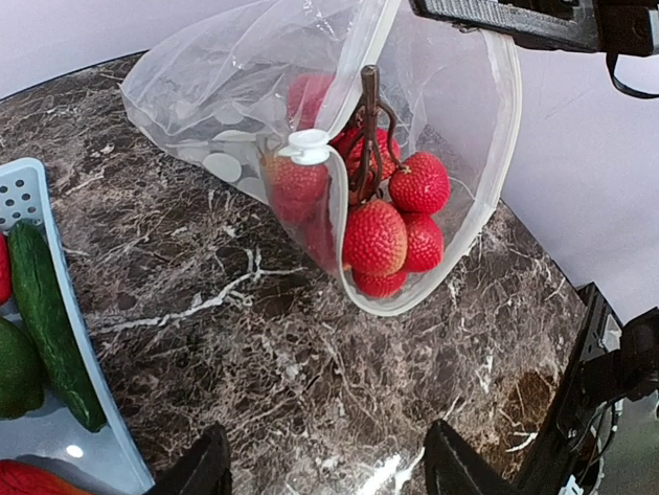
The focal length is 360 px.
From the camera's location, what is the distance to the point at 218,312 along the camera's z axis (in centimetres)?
27.8

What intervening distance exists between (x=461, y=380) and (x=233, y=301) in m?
0.232

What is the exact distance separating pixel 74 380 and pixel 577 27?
320 mm

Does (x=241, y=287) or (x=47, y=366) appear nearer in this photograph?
(x=47, y=366)

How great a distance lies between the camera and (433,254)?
7.76 inches

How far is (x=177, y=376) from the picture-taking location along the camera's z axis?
24.0 centimetres

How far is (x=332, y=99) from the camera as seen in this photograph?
11.9 cm

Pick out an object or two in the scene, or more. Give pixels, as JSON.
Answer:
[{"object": "bag", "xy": [204, 92]}]

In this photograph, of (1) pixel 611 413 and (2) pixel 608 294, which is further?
(2) pixel 608 294

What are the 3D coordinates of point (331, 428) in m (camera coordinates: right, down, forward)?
(0.002, 0.143, 0.261)

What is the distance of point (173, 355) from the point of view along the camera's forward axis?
247 millimetres

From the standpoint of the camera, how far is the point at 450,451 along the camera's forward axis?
0.225 ft

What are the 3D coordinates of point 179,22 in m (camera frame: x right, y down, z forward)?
(-0.227, -0.344, 0.441)

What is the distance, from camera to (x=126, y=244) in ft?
0.905

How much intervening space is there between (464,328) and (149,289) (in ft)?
1.022

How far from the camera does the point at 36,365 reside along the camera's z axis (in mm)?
170

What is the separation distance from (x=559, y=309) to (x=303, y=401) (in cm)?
39.5

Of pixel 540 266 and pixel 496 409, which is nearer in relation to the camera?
pixel 496 409
